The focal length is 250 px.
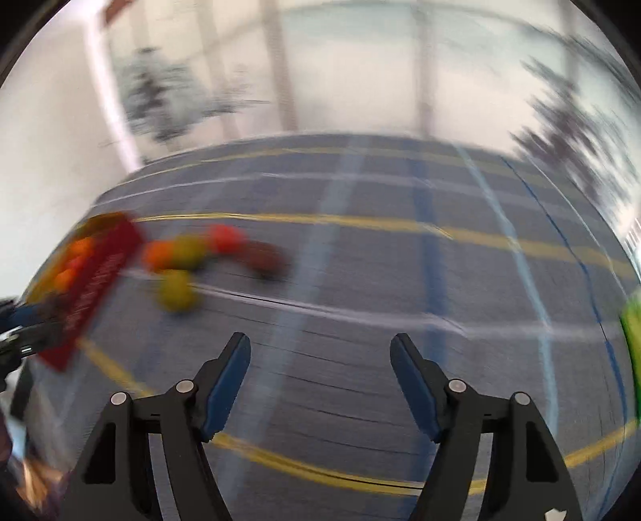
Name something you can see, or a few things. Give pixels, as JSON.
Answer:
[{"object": "tin", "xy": [100, 269]}]

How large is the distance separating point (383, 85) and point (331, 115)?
0.720 ft

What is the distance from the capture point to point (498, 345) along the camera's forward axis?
13.5 cm

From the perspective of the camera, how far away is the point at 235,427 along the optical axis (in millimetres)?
124

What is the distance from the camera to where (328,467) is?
10.4cm

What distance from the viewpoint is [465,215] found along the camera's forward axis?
0.236m

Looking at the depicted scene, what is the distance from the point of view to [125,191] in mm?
489

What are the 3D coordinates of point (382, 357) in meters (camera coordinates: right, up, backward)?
(0.041, -0.054, -0.147)

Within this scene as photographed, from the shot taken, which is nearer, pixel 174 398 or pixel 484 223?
pixel 174 398

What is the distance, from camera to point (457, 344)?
0.143m

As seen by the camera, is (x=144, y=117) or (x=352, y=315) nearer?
(x=352, y=315)

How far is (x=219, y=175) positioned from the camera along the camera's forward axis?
1.280 feet

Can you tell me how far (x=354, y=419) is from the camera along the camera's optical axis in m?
0.122

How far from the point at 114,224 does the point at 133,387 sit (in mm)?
282

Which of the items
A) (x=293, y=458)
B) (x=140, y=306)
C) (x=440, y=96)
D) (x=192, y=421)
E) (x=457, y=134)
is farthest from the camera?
(x=457, y=134)

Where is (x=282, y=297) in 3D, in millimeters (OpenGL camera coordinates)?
(-28, -19, -191)

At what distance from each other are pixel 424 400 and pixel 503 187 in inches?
14.35

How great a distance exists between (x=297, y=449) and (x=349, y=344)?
0.248ft
